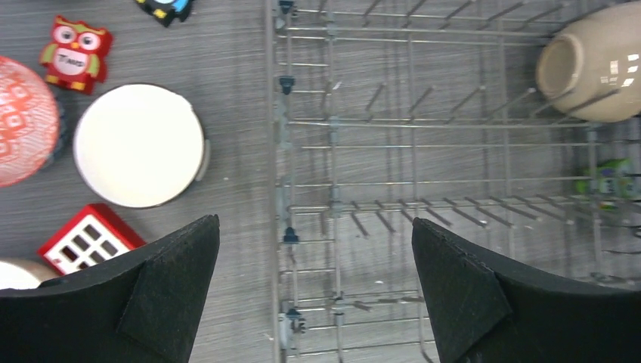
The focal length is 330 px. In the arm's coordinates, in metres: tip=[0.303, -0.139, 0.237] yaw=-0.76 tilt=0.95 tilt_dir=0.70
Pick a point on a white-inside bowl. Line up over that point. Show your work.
White-inside bowl: at (140, 145)
Spot straight below the gripper: (289, 213)
Gap right in the picture ≈ -0.138 m
Gap up in the picture ≈ 0.064 m
Picture right, in the arm's axes = (cos(yaw), sin(yaw)) = (cos(-0.76), sin(-0.76)) = (0.725, -0.689)
Picture up, in the arm's axes = (-sin(yaw), cos(yaw)) = (0.689, 0.725)
Move = gap right · picture right + gap up · picture up = -0.138 · (0.725, -0.689) + 0.064 · (0.689, 0.725) = (-0.056, 0.141) m
New position = tip + move = (0.303, -0.139) + (-0.056, 0.141) = (0.247, 0.002) m
Distance to move = √((-0.056)² + 0.141²) = 0.152 m
Lined up to begin with (within 0.02 m)? 0.152 ≥ 0.02, so no
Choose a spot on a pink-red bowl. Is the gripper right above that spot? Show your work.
Pink-red bowl: at (23, 121)
Spot straight below the gripper: (289, 213)
Gap right in the picture ≈ -0.240 m
Gap up in the picture ≈ 0.085 m
Picture right, in the arm's axes = (cos(yaw), sin(yaw)) = (cos(-0.76), sin(-0.76)) = (0.725, -0.689)
Picture up, in the arm's axes = (-sin(yaw), cos(yaw)) = (0.689, 0.725)
Move = gap right · picture right + gap up · picture up = -0.240 · (0.725, -0.689) + 0.085 · (0.689, 0.725) = (-0.115, 0.227) m
New position = tip + move = (0.303, -0.139) + (-0.115, 0.227) = (0.188, 0.088) m
Distance to move = √((-0.115)² + 0.227²) = 0.254 m
Lined up (within 0.02 m)? 0.254 ≥ 0.02, so no
